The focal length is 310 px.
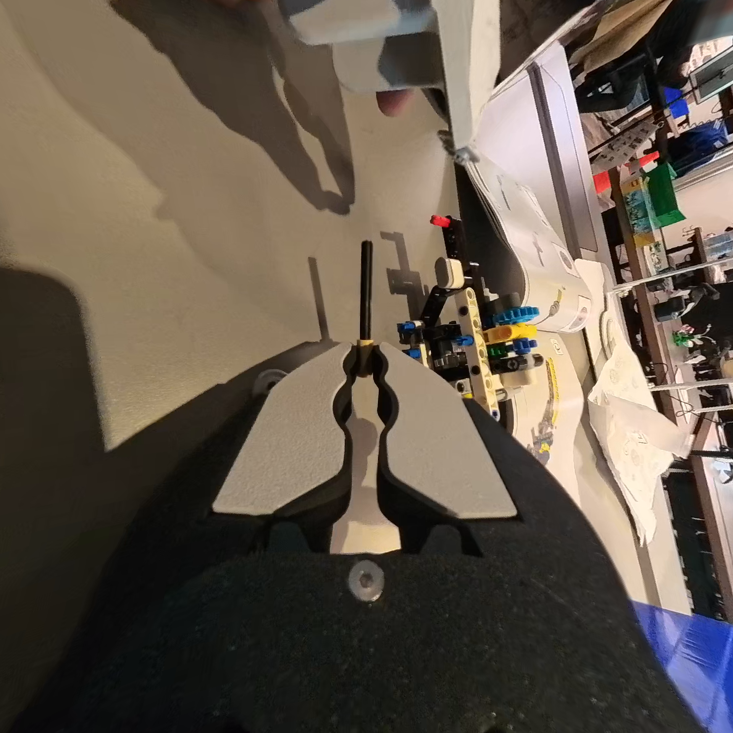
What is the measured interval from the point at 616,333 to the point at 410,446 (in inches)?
18.23

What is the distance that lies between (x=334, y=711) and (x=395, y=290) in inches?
6.85

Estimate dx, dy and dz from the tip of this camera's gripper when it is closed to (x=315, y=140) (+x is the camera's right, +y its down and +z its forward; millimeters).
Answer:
(-27, -113, 21)

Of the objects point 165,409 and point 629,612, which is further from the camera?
point 165,409

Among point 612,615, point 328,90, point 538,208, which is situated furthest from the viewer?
point 538,208

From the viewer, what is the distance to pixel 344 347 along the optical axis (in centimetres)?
12.0

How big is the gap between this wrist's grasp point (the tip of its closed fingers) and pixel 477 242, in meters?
0.17

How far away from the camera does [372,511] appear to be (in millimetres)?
153

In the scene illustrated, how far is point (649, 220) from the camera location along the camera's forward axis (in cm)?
121.6

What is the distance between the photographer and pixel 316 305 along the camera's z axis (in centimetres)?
15.0

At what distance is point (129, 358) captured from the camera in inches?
4.06

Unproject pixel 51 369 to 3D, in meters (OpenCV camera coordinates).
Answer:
(-0.094, 0.001, 0.091)

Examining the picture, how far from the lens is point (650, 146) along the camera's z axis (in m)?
4.15

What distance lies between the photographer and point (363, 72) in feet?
0.42

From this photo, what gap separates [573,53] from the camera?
264.9 centimetres

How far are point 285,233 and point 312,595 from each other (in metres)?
0.14

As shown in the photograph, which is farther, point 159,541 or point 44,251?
point 44,251

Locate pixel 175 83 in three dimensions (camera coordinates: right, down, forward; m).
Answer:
(-0.078, -0.115, 0.125)

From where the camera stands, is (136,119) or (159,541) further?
(136,119)

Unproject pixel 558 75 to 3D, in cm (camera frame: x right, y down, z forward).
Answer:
(28.9, -43.8, 46.4)

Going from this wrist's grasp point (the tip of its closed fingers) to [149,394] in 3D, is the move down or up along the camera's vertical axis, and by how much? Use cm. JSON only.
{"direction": "down", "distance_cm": 1.8}

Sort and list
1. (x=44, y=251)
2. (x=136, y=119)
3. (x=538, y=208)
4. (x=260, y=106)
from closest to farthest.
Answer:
(x=44, y=251) < (x=136, y=119) < (x=260, y=106) < (x=538, y=208)

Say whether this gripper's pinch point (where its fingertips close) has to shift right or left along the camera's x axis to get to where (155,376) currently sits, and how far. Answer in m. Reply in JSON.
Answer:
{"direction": "left", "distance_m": 0.073}

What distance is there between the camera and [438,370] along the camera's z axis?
0.592ft

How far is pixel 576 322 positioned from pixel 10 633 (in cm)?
35.2

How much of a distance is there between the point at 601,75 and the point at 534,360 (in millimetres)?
4229

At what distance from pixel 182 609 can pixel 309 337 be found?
4.40 inches
